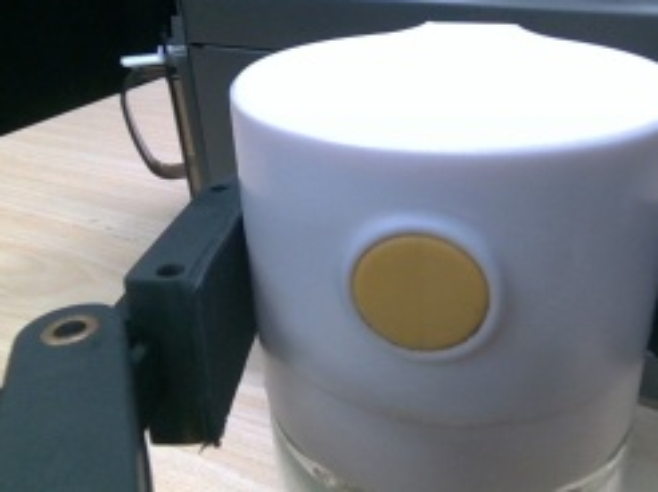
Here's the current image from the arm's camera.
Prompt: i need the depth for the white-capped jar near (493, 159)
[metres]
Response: Roughly 0.057 metres

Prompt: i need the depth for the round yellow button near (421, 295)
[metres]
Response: Roughly 0.063 metres

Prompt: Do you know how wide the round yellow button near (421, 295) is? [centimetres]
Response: Roughly 1.5 centimetres

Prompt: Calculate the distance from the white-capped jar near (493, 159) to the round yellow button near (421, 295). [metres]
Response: Roughly 0.017 metres

